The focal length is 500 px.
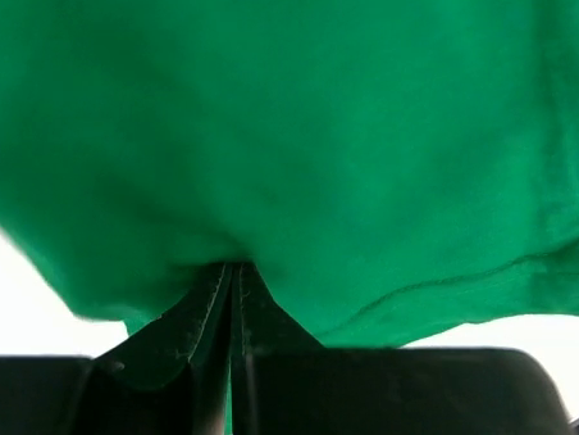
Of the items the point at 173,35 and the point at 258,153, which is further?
the point at 258,153

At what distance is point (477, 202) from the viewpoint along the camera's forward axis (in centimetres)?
15.4

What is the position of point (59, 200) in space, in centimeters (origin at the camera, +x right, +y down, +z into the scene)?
(-5.6, -0.4, 11.8)

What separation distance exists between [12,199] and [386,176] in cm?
9.7

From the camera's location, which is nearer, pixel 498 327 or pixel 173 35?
pixel 173 35

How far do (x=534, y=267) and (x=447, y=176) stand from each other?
0.060m

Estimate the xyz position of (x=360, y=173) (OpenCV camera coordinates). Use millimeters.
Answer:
(19, -12, 139)

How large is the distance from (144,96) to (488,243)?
0.386 ft

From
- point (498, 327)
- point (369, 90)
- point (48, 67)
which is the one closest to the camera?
point (48, 67)

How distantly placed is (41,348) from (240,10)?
116mm

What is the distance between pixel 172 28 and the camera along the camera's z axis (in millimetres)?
104

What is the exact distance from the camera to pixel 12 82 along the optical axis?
3.98 inches

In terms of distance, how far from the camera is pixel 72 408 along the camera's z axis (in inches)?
1.24

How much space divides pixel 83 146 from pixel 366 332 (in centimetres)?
12.1

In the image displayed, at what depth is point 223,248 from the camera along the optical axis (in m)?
0.141

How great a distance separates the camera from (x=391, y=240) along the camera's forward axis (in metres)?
0.157

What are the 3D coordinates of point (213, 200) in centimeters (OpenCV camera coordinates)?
(-2.0, -0.4, 13.1)

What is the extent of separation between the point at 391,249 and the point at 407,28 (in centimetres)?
6.8

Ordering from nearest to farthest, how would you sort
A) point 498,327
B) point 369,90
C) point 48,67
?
point 48,67, point 369,90, point 498,327

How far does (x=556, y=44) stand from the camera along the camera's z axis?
5.02 inches

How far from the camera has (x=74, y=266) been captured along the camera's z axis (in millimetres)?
129

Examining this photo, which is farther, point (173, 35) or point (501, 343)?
point (501, 343)

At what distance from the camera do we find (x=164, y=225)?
0.130 meters
